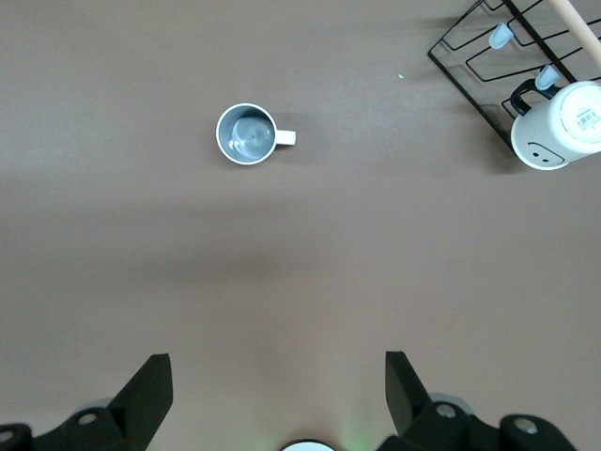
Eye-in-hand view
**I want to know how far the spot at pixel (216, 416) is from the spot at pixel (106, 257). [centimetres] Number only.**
36.1

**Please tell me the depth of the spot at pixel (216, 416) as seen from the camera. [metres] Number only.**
0.689

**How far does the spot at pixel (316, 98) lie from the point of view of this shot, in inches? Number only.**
22.5

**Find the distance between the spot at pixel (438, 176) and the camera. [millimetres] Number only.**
590

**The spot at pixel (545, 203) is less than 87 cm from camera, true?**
Yes.

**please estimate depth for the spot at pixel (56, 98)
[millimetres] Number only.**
581

